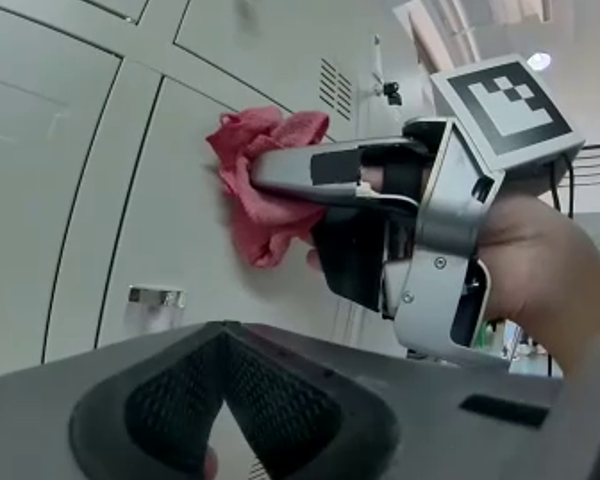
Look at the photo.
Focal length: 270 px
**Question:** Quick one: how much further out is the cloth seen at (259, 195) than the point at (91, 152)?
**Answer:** 2.1 inches

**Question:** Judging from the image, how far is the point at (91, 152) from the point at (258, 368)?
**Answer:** 5.7 inches

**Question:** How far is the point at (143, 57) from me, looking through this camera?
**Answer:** 5.3 inches

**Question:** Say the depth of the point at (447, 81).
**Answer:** 5.1 inches

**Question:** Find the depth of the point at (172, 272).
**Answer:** 6.7 inches

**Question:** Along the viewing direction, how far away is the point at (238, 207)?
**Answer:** 8.0 inches

